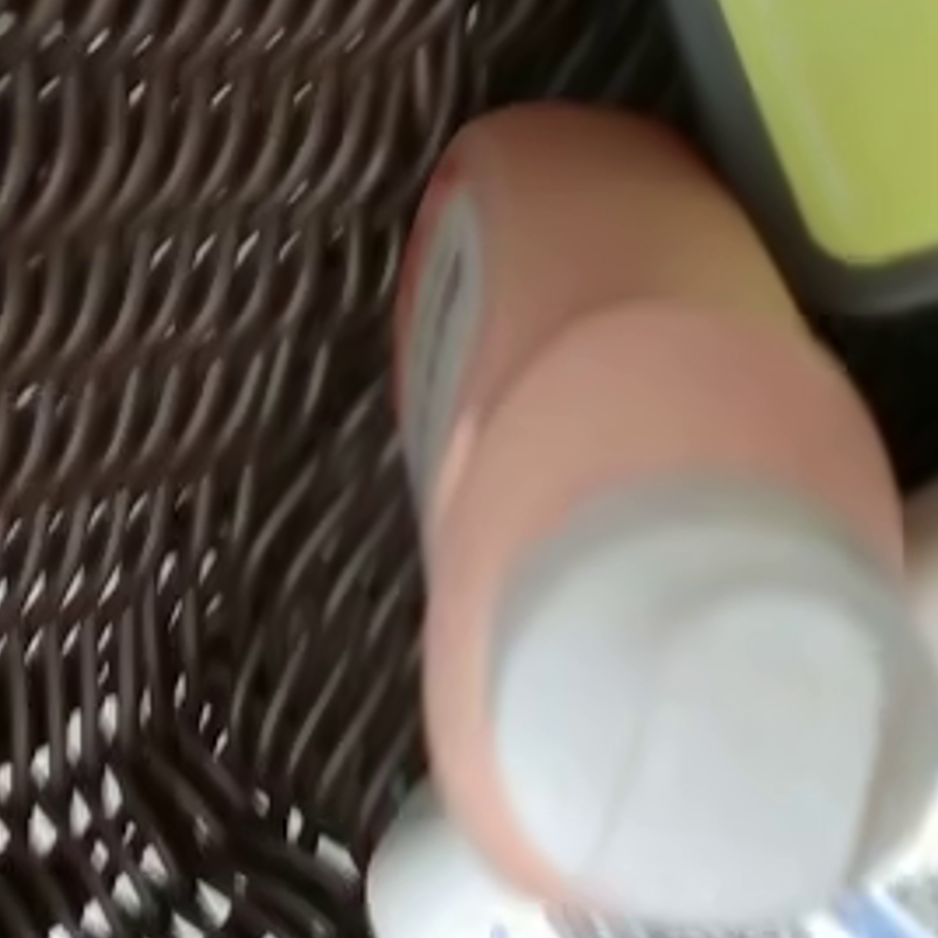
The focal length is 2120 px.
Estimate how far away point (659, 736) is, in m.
0.118
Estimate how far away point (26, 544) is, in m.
0.239
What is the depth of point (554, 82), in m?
0.224
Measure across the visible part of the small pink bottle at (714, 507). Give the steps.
Actual size ≈ 3.1 cm
Edges: (423, 534), (894, 492)
Size in pixels = √((894 − 423)² + (534 − 492)²) = 473 px
